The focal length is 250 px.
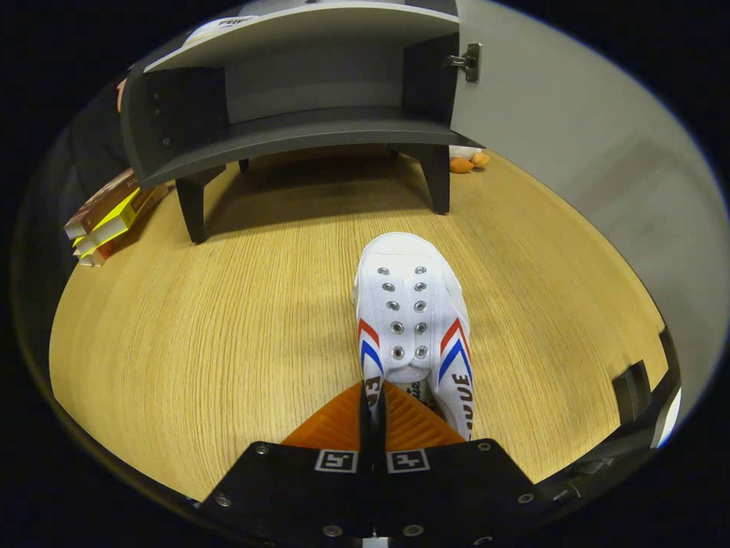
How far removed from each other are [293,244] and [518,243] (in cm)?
25.7

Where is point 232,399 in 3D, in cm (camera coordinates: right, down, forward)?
(-9.7, 10.2, 13.9)

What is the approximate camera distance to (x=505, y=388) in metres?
0.143

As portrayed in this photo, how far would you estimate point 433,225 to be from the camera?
0.270 metres

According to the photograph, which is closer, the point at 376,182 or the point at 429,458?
the point at 429,458

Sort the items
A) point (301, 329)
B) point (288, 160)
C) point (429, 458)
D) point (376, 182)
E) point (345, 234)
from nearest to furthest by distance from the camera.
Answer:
1. point (429, 458)
2. point (301, 329)
3. point (345, 234)
4. point (376, 182)
5. point (288, 160)

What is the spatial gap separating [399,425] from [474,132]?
0.248 m

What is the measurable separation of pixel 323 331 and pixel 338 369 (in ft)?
0.116

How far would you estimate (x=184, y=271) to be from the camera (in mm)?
229

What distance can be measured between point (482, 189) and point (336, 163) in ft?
0.824

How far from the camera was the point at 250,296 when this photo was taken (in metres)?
0.203

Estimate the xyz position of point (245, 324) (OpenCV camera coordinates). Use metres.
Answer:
(-0.097, 0.046, 0.183)

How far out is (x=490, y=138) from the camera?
0.505 feet

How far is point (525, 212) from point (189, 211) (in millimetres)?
457

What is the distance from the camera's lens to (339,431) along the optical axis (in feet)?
0.283

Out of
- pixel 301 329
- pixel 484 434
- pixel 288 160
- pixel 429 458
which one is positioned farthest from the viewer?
pixel 288 160

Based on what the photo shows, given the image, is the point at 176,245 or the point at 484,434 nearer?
the point at 484,434

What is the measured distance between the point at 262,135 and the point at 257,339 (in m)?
0.215

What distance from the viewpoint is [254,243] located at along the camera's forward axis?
0.821ft

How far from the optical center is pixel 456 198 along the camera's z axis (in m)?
0.320

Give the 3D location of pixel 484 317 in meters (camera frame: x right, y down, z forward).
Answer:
(0.100, 0.041, 0.189)

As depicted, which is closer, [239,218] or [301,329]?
[301,329]

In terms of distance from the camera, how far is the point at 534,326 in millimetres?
177
